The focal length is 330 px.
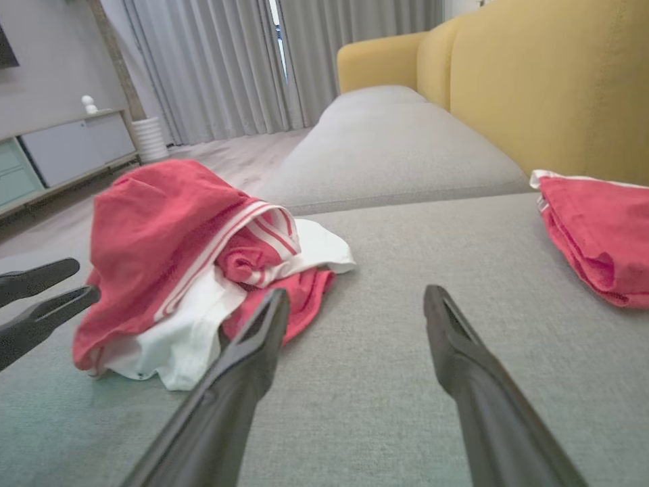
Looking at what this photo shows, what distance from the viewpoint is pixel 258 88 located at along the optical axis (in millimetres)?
3546

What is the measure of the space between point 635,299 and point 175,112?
426.0 centimetres

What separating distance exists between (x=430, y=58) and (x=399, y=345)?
6.528 feet

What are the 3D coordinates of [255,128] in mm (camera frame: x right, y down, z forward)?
(-736, -1230, 3749)

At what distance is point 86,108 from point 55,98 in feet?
0.65

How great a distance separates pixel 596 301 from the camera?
21.4 cm

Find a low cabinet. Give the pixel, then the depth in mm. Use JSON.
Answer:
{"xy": [0, 169], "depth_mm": 1879}

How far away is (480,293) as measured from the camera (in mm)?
240

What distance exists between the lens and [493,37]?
2.789ft

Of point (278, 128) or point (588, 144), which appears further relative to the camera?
point (278, 128)

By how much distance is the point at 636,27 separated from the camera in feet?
1.32

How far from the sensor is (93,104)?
2813 mm

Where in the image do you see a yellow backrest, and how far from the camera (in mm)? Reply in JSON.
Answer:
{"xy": [593, 81], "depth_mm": 456}

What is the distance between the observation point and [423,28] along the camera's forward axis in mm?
3119

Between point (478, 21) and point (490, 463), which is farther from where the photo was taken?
point (478, 21)

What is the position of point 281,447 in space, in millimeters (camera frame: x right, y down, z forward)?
(-23, 107, 169)

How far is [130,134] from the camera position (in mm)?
2873

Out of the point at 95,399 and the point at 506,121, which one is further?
the point at 506,121

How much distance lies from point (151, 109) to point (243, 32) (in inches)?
46.86
